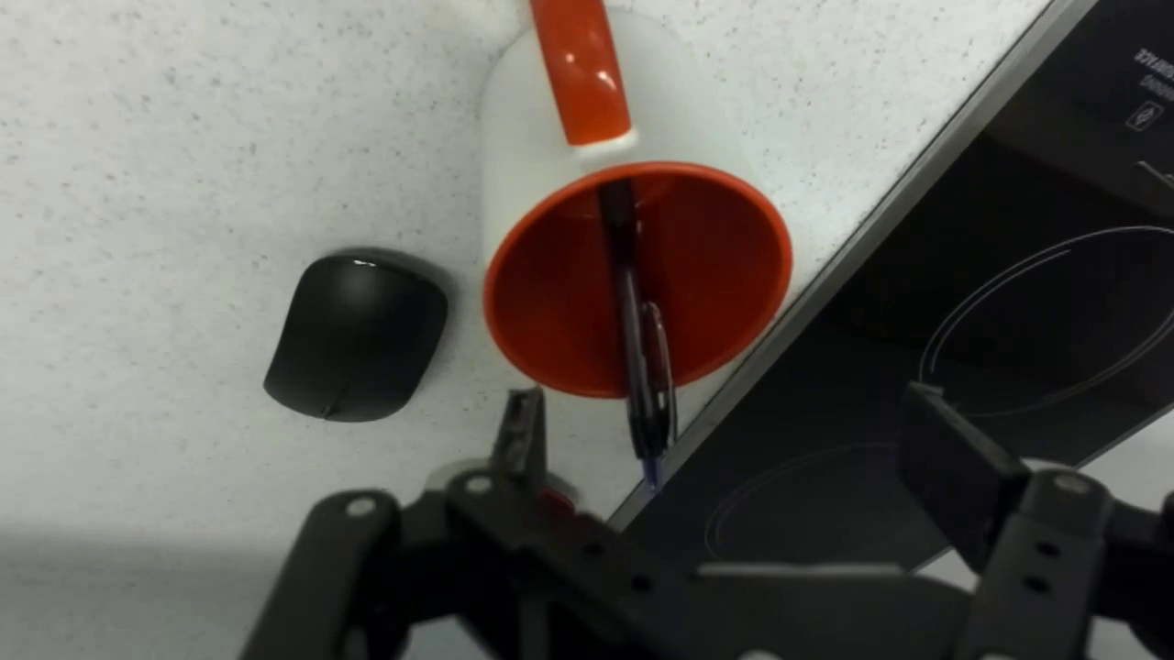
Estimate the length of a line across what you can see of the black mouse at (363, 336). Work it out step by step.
Actual size ≈ 6.2 cm
Endpoints: (288, 311), (431, 360)
Apparent size = √((431 − 288)² + (360 − 311)²) = 151 px
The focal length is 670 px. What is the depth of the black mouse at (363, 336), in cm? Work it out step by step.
Distance from the camera = focal length × actual size / apparent size = 670 × 6.2 / 151 = 27.5 cm
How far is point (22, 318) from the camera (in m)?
0.28
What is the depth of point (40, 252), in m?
0.26
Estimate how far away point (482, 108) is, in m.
0.23
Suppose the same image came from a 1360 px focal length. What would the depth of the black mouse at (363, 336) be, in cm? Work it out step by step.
Distance from the camera = focal length × actual size / apparent size = 1360 × 6.2 / 151 = 55.8 cm
